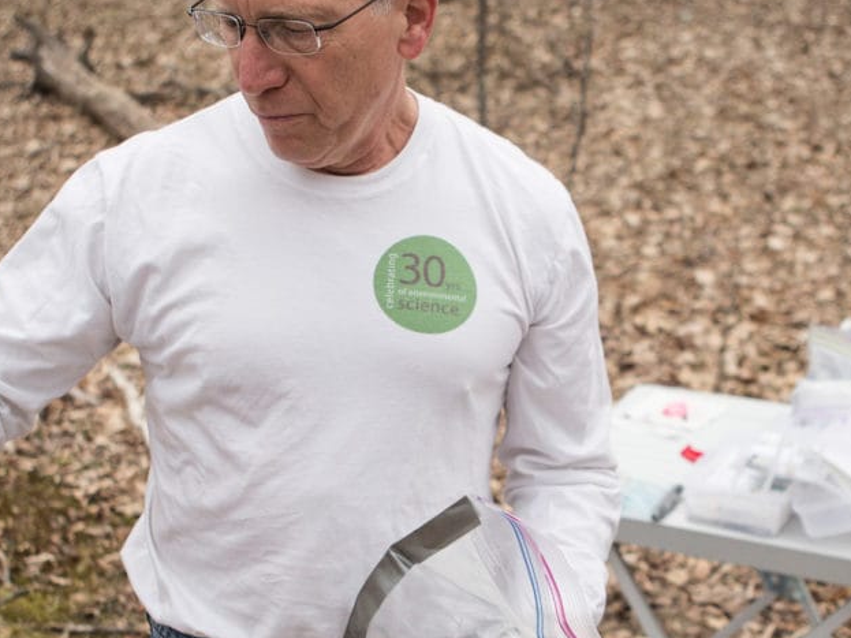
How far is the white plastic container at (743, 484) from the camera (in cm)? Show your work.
Endpoints: (680, 501), (790, 501)
Actual size ≈ 31.8 cm
Size in pixels = 790 - 680 = 110 px
Focal length ≈ 1140 px
Distance from the camera = focal length × actual size / size in pixels = 1140 × 31.8 / 110 = 329.6 cm
